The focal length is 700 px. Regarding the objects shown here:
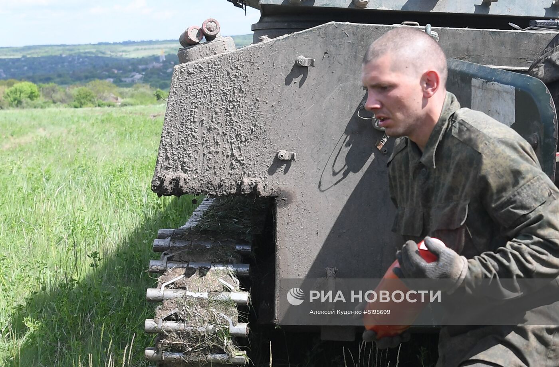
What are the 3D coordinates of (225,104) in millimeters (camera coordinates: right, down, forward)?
(-240, -352, 3100)

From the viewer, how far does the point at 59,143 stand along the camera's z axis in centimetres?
1268

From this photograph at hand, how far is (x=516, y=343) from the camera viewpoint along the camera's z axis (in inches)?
86.7

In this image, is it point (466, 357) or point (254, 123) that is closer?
point (466, 357)

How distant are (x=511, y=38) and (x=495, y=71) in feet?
2.20

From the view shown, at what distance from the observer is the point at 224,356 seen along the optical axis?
117 inches

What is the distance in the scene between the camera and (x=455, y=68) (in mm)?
2986

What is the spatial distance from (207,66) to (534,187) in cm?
160

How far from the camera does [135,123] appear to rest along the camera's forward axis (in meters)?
17.0

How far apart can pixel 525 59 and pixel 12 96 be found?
51.8 meters

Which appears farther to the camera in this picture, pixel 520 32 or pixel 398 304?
pixel 520 32

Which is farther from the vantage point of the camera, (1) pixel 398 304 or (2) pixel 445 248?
(1) pixel 398 304

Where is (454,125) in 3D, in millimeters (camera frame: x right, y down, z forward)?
(556, -184, 2225)

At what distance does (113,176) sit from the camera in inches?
308

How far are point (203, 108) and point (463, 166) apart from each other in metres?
1.33

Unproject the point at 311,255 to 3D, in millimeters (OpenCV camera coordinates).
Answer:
(144, 329, 3172)

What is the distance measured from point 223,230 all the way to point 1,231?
3261 mm

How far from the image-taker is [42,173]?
8.50m

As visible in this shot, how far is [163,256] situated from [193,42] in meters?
1.11

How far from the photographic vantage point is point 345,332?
3.27 meters

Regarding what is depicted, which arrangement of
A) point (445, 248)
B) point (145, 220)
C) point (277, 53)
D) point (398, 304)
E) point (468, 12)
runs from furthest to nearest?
1. point (145, 220)
2. point (468, 12)
3. point (277, 53)
4. point (398, 304)
5. point (445, 248)

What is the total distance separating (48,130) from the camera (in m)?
16.4

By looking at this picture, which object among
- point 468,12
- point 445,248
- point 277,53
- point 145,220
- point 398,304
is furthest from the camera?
point 145,220
